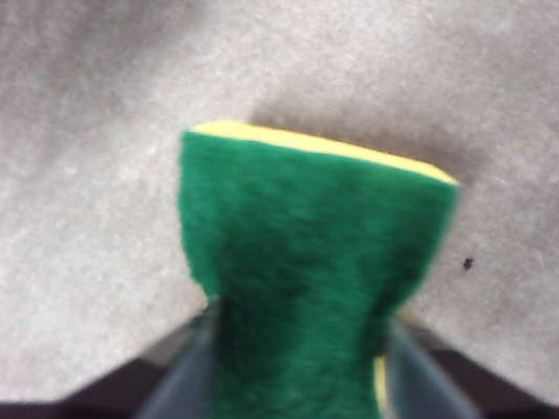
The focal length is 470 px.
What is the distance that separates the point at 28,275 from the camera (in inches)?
6.44

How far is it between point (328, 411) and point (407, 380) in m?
0.025

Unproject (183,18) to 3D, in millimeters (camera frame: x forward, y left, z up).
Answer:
(152, 30, 60)

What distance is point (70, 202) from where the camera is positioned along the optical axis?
0.160 meters

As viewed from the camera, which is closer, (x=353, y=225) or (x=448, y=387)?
(x=448, y=387)

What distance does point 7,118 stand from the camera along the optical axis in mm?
161

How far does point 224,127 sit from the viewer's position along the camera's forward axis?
0.134m

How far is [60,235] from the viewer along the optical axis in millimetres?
161

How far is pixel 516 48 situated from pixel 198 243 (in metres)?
0.107

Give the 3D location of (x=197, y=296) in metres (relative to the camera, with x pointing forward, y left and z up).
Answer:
(0.155, 0.027, -0.028)

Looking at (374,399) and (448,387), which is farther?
(374,399)

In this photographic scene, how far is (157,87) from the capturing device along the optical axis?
154mm

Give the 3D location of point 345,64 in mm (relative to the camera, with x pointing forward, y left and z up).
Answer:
(145, -20, 44)

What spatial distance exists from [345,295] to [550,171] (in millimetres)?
74

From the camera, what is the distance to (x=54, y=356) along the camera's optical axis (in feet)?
0.536

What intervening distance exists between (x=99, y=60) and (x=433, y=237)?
0.117 metres

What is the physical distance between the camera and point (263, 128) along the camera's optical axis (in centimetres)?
14.7

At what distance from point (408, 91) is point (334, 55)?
0.083 feet

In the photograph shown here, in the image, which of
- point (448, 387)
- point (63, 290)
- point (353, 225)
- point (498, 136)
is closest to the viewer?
point (448, 387)

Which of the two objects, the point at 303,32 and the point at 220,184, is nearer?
the point at 220,184

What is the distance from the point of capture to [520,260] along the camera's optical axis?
140mm

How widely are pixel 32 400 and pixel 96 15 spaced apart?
0.130 meters

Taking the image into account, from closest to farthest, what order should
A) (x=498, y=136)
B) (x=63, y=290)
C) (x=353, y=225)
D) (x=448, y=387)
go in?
(x=448, y=387)
(x=353, y=225)
(x=498, y=136)
(x=63, y=290)
